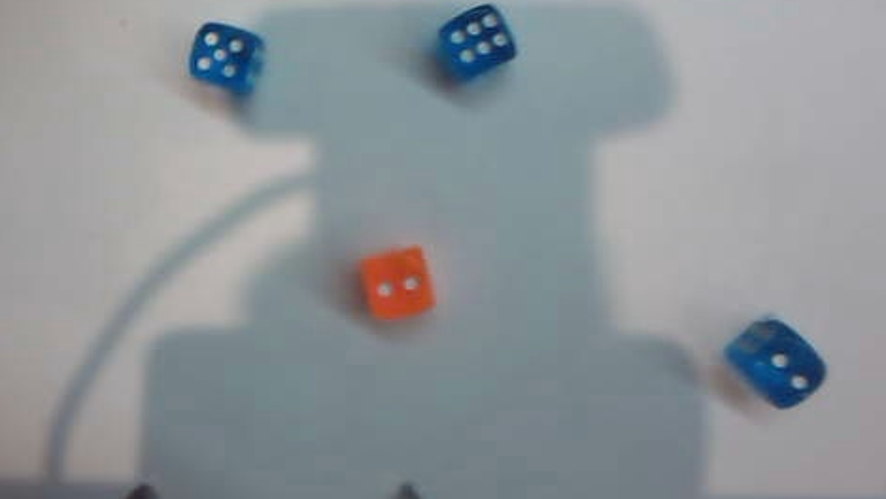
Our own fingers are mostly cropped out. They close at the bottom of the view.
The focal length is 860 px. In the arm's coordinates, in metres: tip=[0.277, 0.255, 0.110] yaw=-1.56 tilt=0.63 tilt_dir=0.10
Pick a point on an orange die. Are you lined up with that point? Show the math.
Orange die: at (397, 284)
Where the gripper would land if it went straight down: (340, 369)
Gap right in the picture ≈ 0.011 m
Gap up in the picture ≈ 0.017 m
Picture right, in the arm's axes = (cos(yaw), sin(yaw)) = (cos(-1.56), sin(-1.56)) = (0.011, -1.000)
Picture up, in the arm's axes = (-sin(yaw), cos(yaw)) = (1.000, 0.011)
Move = gap right * picture right + gap up * picture up = 0.011 * (0.011, -1.000) + 0.017 * (1.000, 0.011) = (0.017, -0.011) m
New position = tip + move = (0.277, 0.255) + (0.017, -0.011) = (0.294, 0.244) m
Length of the move = sqrt(0.017^2 + (-0.011)^2) = 0.02025 m
Lined up (within 0.02 m)? 0.02025 >= 0.02, so no
